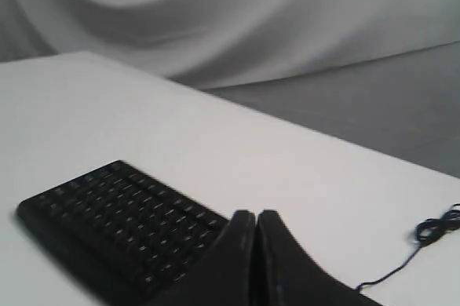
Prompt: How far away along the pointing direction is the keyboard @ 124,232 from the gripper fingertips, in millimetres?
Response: 251 millimetres.

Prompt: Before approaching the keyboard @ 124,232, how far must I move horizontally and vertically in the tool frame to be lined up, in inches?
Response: Left 5.1 inches / down 5.8 inches.

